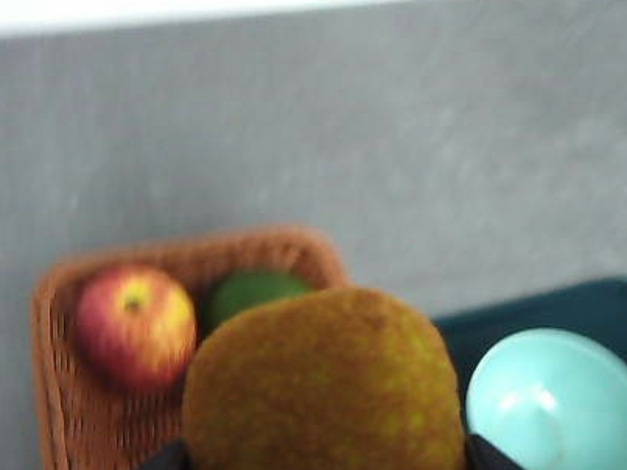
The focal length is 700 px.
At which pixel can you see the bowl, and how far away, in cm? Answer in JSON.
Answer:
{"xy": [562, 420], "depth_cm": 49.1}

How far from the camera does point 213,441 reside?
0.109 metres

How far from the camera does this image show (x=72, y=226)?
1.761 ft

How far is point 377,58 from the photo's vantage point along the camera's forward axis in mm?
686

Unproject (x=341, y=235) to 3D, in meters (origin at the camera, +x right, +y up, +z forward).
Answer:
(0.022, -0.001, 0.563)

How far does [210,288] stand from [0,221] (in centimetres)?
18.3

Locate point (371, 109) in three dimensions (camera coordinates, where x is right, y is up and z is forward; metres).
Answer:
(0.052, 0.113, 0.647)

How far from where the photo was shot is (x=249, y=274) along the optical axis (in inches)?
17.89

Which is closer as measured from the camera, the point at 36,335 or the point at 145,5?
the point at 36,335

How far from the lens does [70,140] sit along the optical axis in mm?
583

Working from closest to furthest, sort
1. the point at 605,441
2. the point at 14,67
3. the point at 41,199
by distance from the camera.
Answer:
the point at 605,441, the point at 41,199, the point at 14,67

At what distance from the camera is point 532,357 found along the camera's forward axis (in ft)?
1.624

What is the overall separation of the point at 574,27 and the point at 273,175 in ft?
1.254

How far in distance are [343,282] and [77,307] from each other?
0.168 meters

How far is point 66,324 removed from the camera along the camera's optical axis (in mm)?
435

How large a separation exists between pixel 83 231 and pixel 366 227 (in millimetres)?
218

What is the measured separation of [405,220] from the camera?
1.905ft

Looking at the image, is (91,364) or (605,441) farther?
(605,441)
